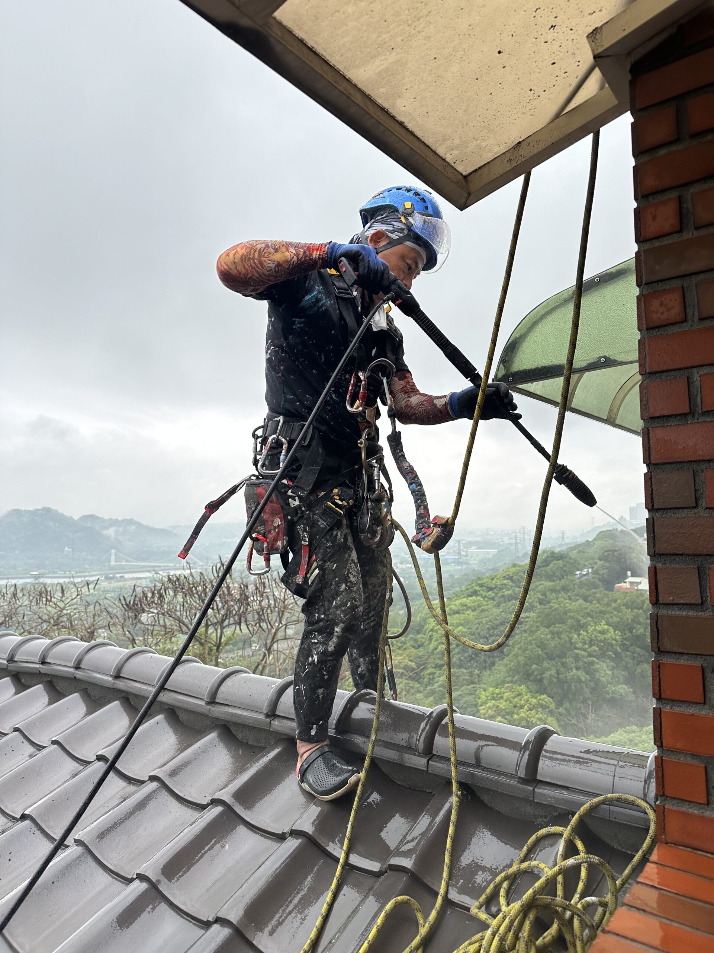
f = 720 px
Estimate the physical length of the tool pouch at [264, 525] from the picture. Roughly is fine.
approximately 27 cm
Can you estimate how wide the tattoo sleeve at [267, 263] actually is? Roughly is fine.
approximately 12 cm
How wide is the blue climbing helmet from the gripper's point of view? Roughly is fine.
approximately 24 cm
